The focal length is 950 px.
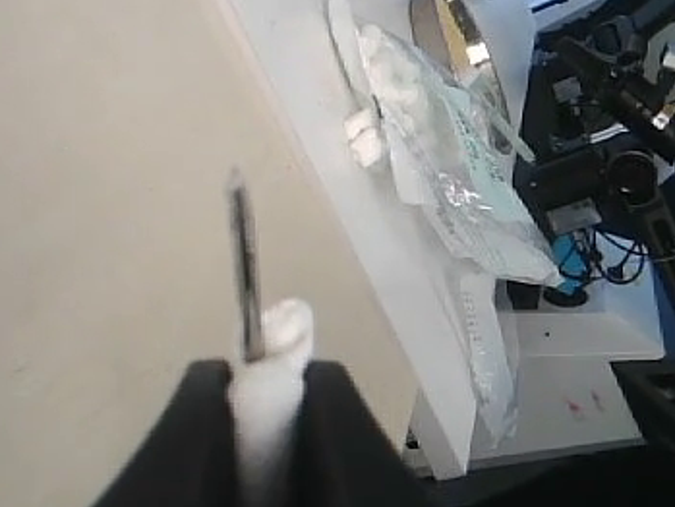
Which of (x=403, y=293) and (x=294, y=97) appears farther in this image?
(x=403, y=293)

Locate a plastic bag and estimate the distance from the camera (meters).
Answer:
(445, 130), 0.829 meters

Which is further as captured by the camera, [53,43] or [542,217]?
[542,217]

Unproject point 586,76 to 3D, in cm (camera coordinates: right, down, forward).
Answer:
(33.0, -23.6, 128.5)

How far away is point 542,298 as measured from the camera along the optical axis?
5.201ft

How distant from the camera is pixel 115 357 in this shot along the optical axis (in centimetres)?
41.7

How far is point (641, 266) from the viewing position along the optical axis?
61.08 inches

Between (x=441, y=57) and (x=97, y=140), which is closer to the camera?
(x=97, y=140)

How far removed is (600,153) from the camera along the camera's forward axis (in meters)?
1.31

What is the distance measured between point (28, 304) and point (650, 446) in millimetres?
1414

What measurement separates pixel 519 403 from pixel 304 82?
40.20 inches

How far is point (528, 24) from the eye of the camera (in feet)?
6.53

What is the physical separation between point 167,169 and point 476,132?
439 millimetres

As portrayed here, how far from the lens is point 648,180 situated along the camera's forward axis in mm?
1281

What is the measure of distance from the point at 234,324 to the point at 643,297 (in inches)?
46.25

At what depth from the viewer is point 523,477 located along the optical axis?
1861mm

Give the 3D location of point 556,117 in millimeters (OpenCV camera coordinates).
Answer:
(397, -250, 1762)

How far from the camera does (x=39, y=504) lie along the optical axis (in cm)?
35.2
